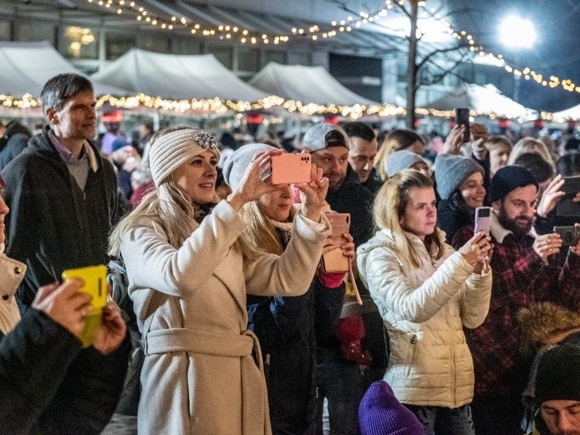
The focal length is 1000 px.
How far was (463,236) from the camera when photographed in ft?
19.4

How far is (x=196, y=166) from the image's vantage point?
396cm

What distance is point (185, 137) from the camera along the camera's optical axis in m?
3.96

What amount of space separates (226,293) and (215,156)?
1.97 feet

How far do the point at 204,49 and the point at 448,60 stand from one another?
17698 mm

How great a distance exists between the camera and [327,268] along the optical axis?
4298 millimetres

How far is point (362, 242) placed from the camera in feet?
20.7

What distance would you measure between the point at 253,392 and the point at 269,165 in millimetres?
855

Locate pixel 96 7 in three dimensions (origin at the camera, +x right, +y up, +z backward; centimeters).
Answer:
(-503, 546, -2598)

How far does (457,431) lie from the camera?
16.4ft

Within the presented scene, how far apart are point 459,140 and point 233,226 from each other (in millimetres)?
5771

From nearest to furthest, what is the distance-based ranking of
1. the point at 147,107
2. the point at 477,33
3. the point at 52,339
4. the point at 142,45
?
the point at 52,339, the point at 477,33, the point at 147,107, the point at 142,45

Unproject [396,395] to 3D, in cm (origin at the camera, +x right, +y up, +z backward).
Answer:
(52, -88, -496)

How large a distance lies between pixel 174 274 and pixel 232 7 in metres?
28.7

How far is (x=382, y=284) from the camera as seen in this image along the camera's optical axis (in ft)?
16.5

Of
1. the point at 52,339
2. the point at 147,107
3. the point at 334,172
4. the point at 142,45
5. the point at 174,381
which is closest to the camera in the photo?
the point at 52,339

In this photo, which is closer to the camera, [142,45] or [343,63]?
[142,45]

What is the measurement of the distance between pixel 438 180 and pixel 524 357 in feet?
6.39

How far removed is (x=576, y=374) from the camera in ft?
15.0

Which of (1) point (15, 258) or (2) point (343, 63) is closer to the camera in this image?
(1) point (15, 258)

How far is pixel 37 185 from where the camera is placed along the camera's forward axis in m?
5.21

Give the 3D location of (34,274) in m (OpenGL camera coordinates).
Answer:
(-1.32, -0.30, -5.18)
